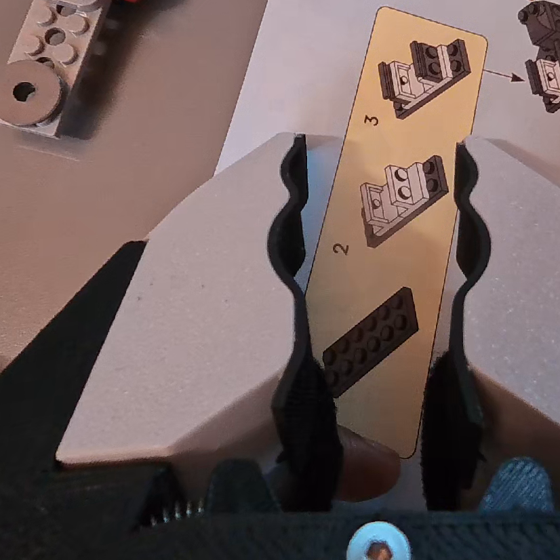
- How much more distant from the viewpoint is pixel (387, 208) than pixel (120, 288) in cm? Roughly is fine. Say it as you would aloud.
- five centimetres
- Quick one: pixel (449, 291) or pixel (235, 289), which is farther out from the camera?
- pixel (449, 291)
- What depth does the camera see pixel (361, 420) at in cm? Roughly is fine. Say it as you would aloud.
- fourteen centimetres
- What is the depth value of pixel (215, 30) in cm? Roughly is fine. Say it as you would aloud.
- fifteen centimetres
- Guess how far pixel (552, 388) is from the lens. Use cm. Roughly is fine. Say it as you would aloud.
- seven centimetres
